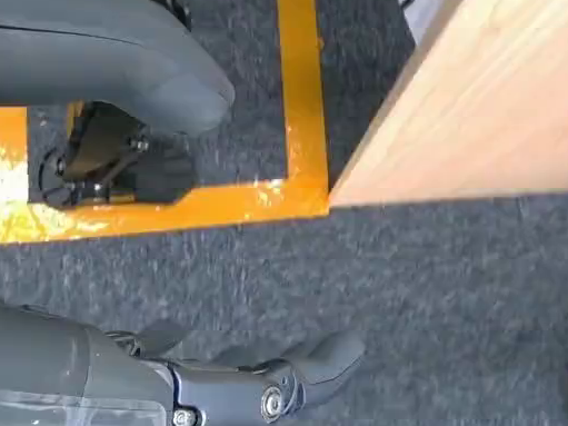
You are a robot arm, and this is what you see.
the surface at (x=310, y=305) depth value: 72.7 cm
distance from the surface at (x=175, y=178) to the surface at (x=206, y=176): 4.9 cm
distance between the surface at (x=531, y=424) and the surface at (x=105, y=240): 68.6 cm
depth at the surface at (x=531, y=424): 71.3 cm
estimated depth of the surface at (x=173, y=178): 73.8 cm
